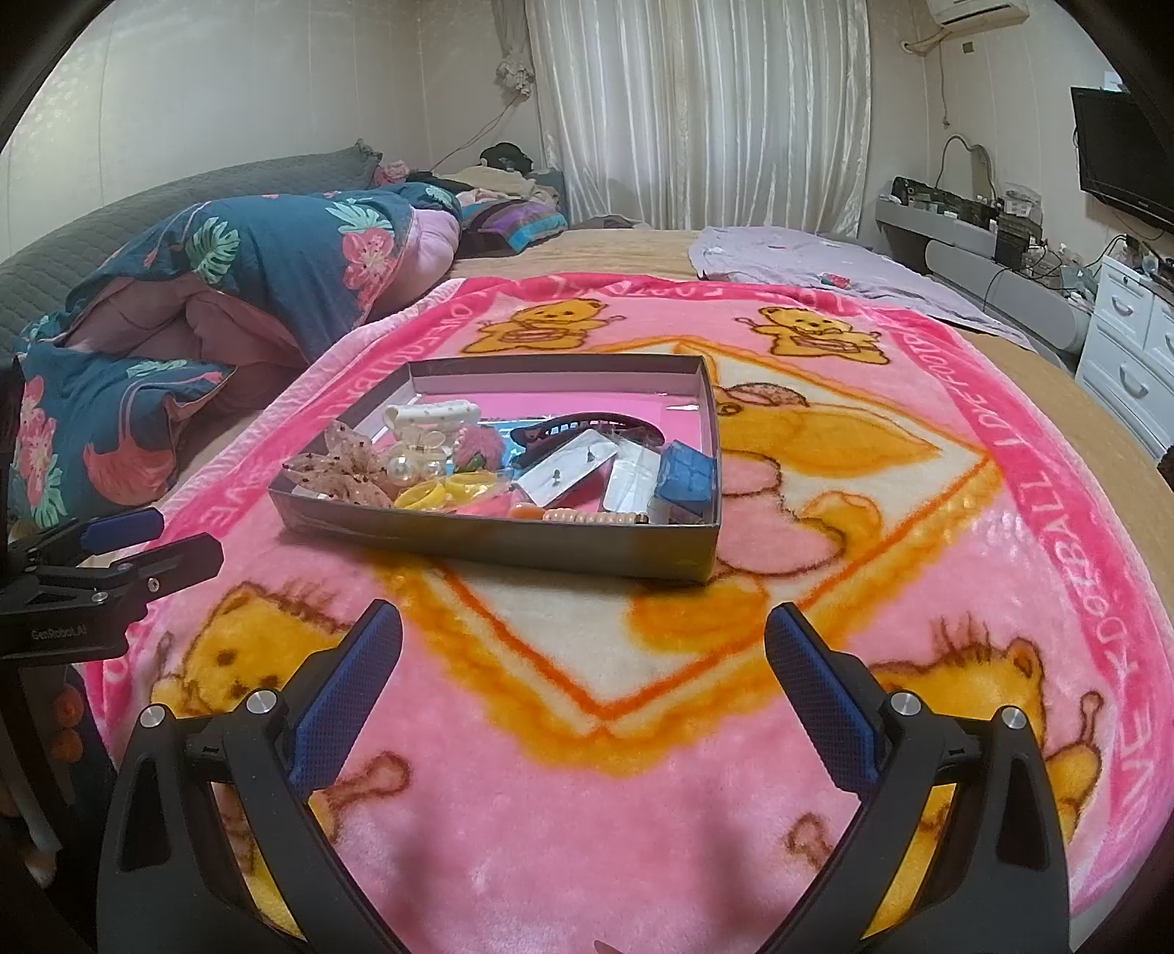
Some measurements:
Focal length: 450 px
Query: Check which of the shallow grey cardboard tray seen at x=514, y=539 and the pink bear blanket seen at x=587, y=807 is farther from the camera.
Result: the shallow grey cardboard tray
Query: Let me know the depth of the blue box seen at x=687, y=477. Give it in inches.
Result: 9.8 inches
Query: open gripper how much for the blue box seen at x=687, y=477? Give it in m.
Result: 0.037 metres
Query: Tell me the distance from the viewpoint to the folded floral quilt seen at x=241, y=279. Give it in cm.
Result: 41.8 centimetres
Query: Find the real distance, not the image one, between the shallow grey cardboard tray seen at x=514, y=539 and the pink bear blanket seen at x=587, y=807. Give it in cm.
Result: 13.7 centimetres
